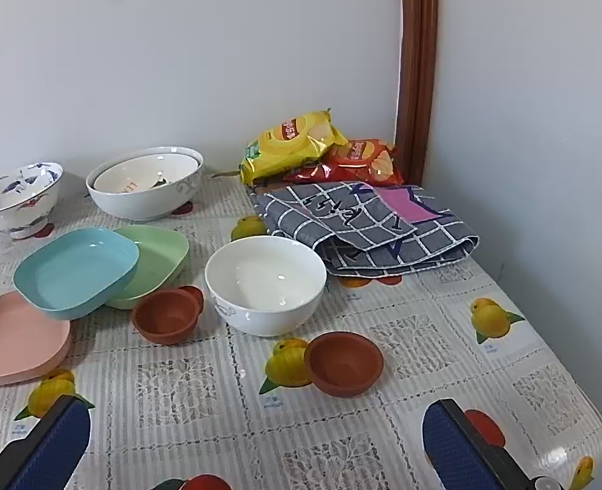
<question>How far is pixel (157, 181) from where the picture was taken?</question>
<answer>0.668 m</answer>
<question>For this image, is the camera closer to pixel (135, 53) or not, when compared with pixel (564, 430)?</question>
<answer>no</answer>
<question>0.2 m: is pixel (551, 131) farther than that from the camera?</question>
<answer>yes</answer>
